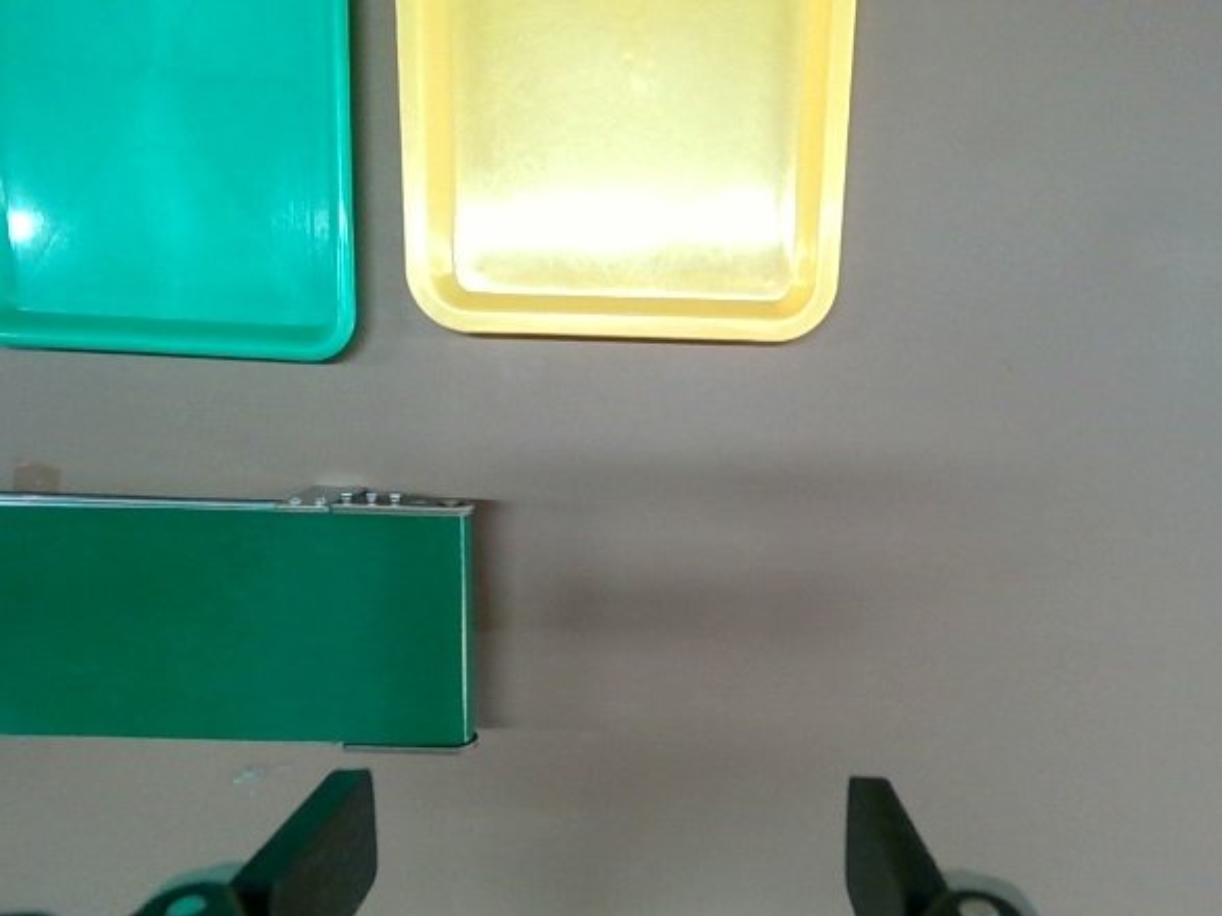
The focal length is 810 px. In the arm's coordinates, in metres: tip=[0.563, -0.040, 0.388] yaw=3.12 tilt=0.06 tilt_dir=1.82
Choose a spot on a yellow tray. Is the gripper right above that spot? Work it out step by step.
Yellow tray: pixel (627, 165)
Where the gripper would land: (640, 491)
Error right in the picture ≈ -0.005 m
Error up in the picture ≈ 0.209 m
Picture right, in the arm's axes = (cos(yaw), sin(yaw)) = (cos(3.12), sin(3.12)) = (-1.000, 0.022)
Picture up, in the arm's axes = (-sin(yaw), cos(yaw)) = (-0.022, -1.000)
Move = error right × picture right + error up × picture up = -0.005 × (-1.000, 0.022) + 0.209 × (-0.022, -1.000) = (0.000, -0.209) m
Goal = tip + move = (0.563, -0.040) + (0.000, -0.209) = (0.563, -0.249) m
Length of the move = √(0.000² + (-0.209)²) = 0.209 m
Lined up (within 0.02 m)? 0.209 ≥ 0.02, so no
